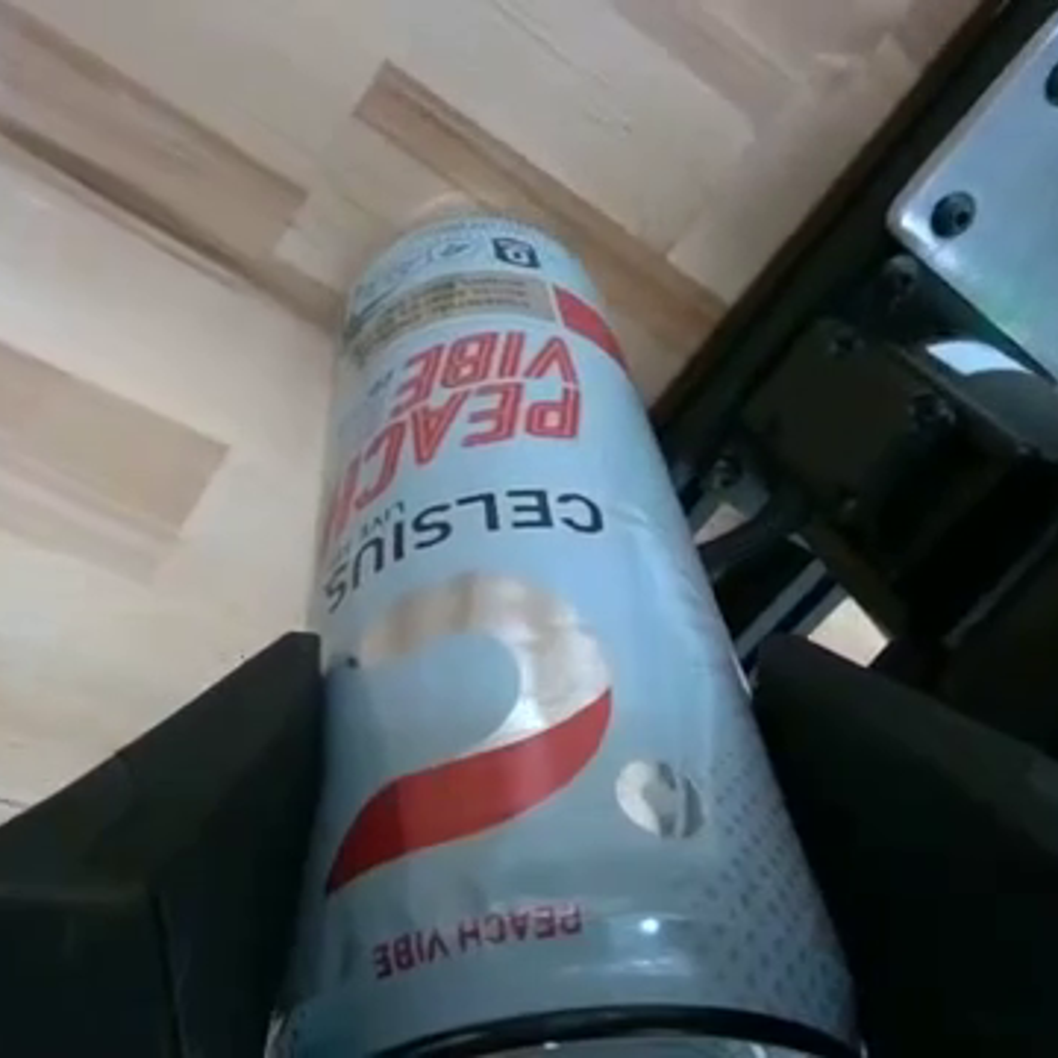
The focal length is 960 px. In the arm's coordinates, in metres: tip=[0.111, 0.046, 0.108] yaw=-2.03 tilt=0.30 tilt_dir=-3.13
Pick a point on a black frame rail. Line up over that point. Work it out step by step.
Black frame rail: at (830, 324)
Where the gripper would land: (565, 682)
Error right in the image ≈ 0.076 m
Error up in the image ≈ -0.003 m
Image right, in the arm's axes = (cos(yaw), sin(yaw)) = (cos(-2.03), sin(-2.03)) = (-0.443, -0.896)
Image up, in the arm's axes = (-sin(yaw), cos(yaw)) = (0.896, -0.443)
Move = error right × image right + error up × image up = 0.076 × (-0.443, -0.896) + (-0.003) × (0.896, -0.443) = (-0.036, -0.067) m
Goal = tip + move = (0.111, 0.046) + (-0.036, -0.067) = (0.075, -0.021) m
Distance to move = √((-0.036)² + (-0.067)²) = 0.076 m
Lined up already (within 0.02 m)? 0.076 ≥ 0.02, so no
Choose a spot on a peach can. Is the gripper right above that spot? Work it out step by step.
Peach can: at (465, 442)
Where the gripper would land: (565, 682)
Error right in the image ≈ -0.007 m
Error up in the image ≈ 0.013 m
Image right, in the arm's axes = (cos(yaw), sin(yaw)) = (cos(-2.03), sin(-2.03)) = (-0.443, -0.896)
Image up, in the arm's axes = (-sin(yaw), cos(yaw)) = (0.896, -0.443)
Move = error right × image right + error up × image up = -0.007 × (-0.443, -0.896) + 0.013 × (0.896, -0.443) = (0.015, 0.001) m
Goal = tip + move = (0.111, 0.046) + (0.015, 0.001) = (0.126, 0.047) m
Distance to move = √(0.015² + 0.001²) = 0.015 m
Lined up (within 0.02 m)? 0.015 < 0.02, so yes
